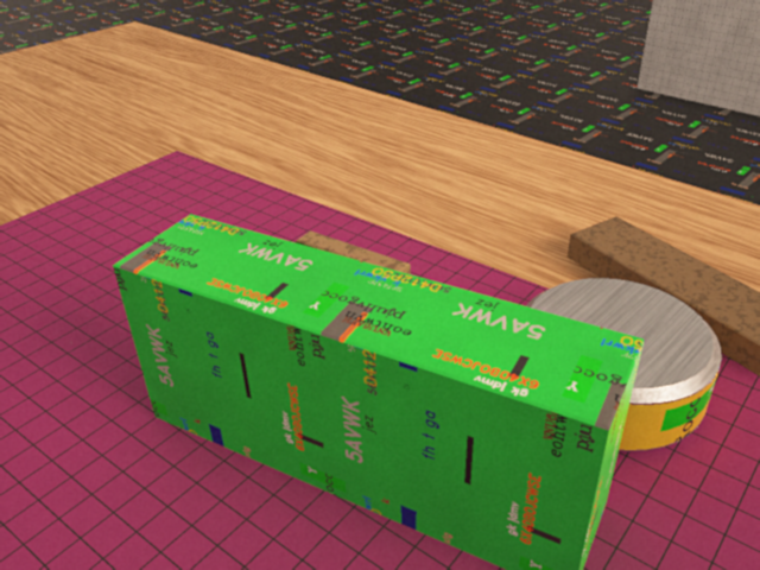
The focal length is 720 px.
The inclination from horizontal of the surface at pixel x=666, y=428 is 90°.
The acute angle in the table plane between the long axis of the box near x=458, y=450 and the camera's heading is 60°.
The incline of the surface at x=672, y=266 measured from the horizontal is 0°.
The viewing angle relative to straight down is 56°.
